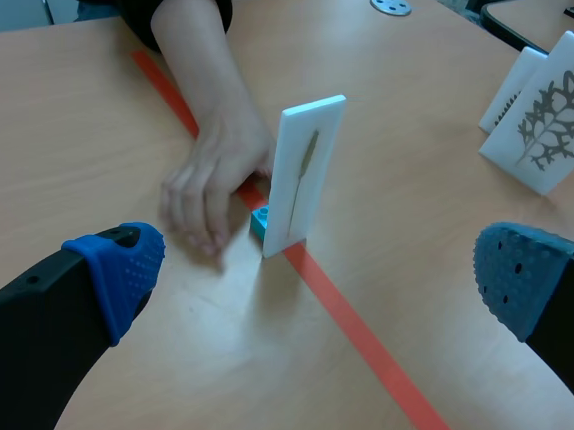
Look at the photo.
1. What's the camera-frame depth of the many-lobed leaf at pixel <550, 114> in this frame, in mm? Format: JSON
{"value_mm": 408}
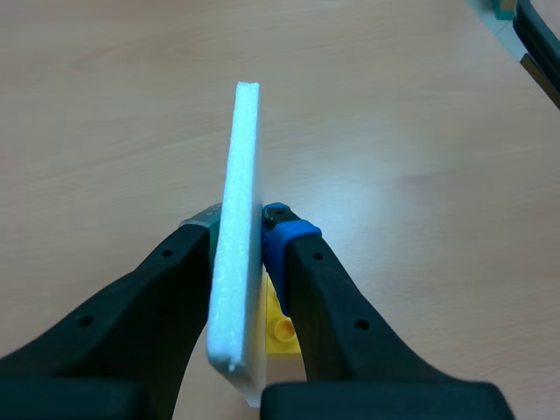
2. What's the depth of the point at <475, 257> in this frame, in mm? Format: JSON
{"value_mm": 216}
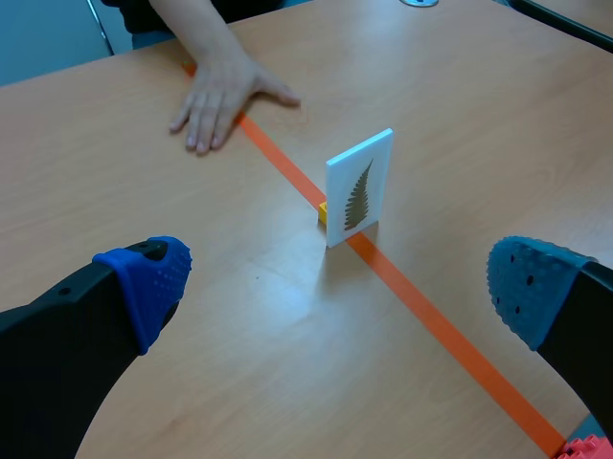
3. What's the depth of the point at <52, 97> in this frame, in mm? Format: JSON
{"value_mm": 481}
